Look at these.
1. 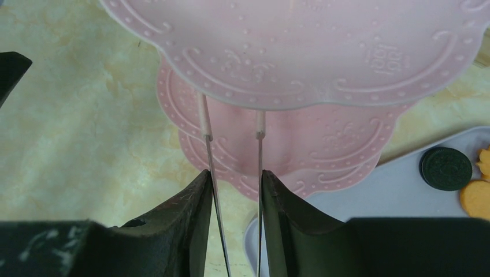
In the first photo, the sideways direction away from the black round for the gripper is left.
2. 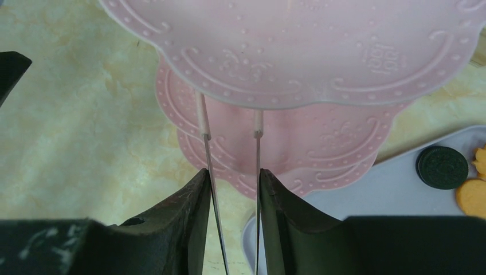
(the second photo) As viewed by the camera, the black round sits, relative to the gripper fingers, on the right.
